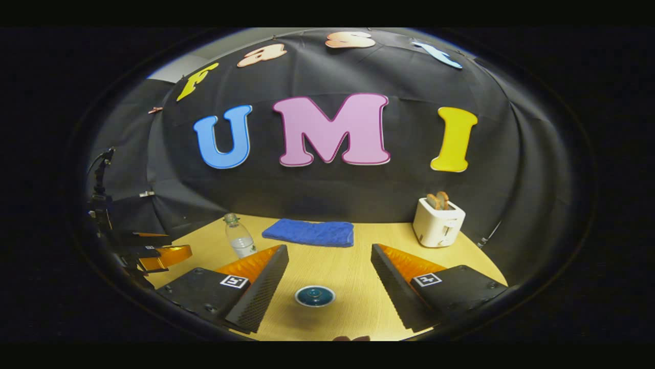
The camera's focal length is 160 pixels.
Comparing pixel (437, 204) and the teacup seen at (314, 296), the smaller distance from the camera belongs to the teacup seen at (314, 296).
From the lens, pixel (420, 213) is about 499 millimetres away.
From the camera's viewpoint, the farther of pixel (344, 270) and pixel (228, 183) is pixel (228, 183).
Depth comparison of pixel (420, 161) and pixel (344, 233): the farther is pixel (344, 233).
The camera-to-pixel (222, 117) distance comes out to 449 millimetres.
